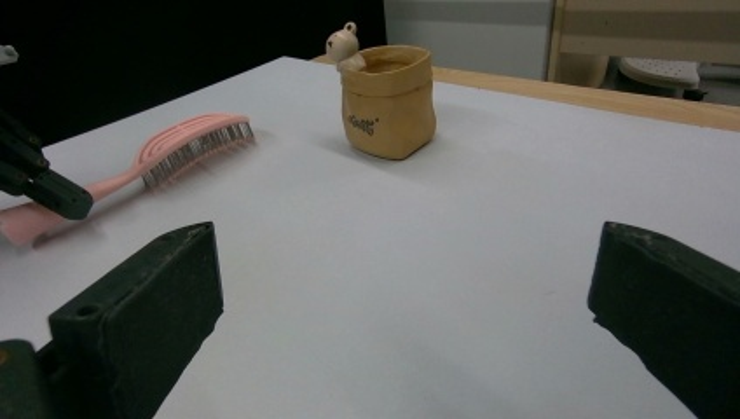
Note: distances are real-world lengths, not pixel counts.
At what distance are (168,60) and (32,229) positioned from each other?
0.981m

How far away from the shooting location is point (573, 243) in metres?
0.221

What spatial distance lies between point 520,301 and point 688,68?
6.262 ft

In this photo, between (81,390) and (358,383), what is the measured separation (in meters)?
0.133

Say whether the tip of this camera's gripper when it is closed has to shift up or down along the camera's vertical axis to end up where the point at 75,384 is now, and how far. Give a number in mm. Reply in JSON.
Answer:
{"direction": "down", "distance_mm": 21}

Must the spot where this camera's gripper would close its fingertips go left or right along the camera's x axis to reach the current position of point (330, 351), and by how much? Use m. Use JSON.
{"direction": "left", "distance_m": 0.028}

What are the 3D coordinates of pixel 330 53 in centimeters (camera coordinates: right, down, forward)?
(-3.1, -12.6, 30.6)

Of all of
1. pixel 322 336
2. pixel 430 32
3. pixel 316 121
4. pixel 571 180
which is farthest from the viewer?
pixel 430 32

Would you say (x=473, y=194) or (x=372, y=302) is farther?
(x=473, y=194)

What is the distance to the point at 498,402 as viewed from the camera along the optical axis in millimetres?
158

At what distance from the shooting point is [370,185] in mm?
305

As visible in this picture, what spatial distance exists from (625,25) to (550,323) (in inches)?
53.99

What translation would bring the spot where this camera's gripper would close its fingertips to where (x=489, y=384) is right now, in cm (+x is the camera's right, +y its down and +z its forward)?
(4.3, 7.0, 5.1)

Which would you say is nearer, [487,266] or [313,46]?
[487,266]

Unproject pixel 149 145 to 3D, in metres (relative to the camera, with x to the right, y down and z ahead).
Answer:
(-0.214, -0.062, 0.367)

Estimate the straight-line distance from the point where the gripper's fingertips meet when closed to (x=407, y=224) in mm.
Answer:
148

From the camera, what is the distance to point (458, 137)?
347 mm

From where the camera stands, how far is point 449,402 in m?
0.161

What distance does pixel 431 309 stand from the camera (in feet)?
0.658

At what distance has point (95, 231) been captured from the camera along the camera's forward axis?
317mm

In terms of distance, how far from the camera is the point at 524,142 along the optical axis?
32.1 centimetres

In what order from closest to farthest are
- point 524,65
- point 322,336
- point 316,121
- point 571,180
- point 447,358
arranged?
point 447,358
point 322,336
point 571,180
point 316,121
point 524,65

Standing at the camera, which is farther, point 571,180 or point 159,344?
point 571,180

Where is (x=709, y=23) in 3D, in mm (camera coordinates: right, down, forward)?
(951, -519, 1057)

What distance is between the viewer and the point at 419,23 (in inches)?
62.32

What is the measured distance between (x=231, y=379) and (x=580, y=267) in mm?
192

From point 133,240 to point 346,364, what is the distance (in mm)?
215
